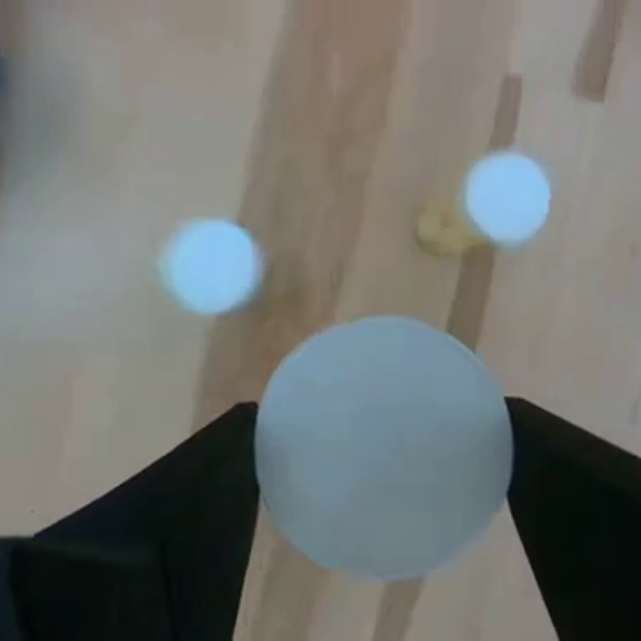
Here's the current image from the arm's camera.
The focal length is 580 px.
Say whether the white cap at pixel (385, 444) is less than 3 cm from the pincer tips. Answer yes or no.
Yes.

